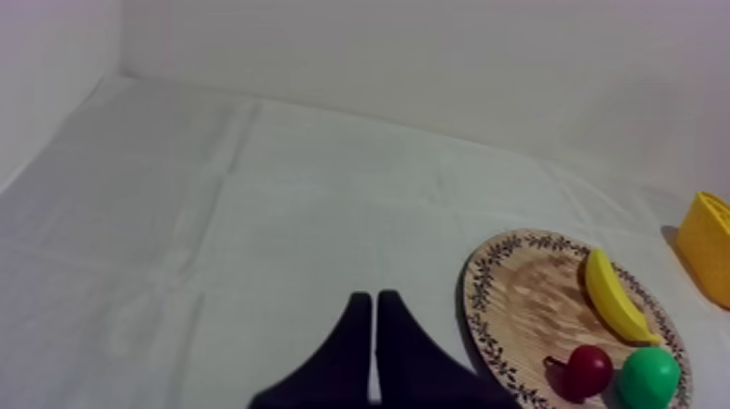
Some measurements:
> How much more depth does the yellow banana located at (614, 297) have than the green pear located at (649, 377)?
Roughly 4.3 inches farther from the camera.
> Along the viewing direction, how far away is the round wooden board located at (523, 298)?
Around 16.2 inches.
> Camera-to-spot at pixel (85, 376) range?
The camera is 9.2 inches from the spot at pixel (85, 376).
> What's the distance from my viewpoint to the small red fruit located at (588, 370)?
12.2 inches from the camera.
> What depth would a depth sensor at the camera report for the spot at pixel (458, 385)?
It's about 2.7 inches away.
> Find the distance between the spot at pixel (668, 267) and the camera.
22.4 inches from the camera.
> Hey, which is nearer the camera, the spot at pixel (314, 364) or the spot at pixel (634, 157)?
That's the spot at pixel (314, 364).
